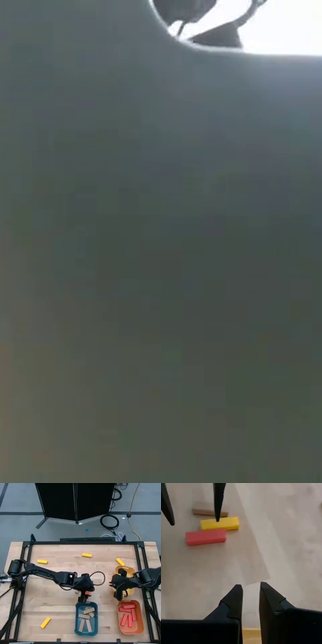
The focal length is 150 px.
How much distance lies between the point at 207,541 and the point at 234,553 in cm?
5.6

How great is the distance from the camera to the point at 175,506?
0.983 feet

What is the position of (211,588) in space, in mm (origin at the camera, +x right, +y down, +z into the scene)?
(-52, 43, 247)

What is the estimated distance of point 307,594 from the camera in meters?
0.27

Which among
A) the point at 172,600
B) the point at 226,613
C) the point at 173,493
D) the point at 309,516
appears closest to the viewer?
the point at 226,613

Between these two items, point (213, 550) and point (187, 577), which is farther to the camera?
point (213, 550)

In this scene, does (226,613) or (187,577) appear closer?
(226,613)

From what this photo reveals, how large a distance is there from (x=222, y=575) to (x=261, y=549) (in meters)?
0.09

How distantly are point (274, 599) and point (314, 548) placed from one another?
0.27m

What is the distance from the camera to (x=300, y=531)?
31.9 cm

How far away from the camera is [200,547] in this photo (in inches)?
10.73

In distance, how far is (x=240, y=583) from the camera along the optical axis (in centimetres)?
25.7

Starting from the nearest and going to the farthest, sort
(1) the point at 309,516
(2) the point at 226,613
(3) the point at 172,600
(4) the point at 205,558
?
(2) the point at 226,613 → (3) the point at 172,600 → (4) the point at 205,558 → (1) the point at 309,516

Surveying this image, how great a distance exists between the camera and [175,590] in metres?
0.24

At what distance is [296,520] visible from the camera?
0.33 metres

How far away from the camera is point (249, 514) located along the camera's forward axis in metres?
0.32

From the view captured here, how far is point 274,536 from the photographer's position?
30.6cm

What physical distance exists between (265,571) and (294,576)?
56 millimetres

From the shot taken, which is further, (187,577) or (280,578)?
(280,578)

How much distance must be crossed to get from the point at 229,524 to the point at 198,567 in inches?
4.06

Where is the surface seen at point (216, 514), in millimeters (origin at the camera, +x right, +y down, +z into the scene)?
(-33, -65, 189)

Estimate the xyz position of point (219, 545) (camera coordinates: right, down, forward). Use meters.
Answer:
(-0.043, -0.034, 0.279)
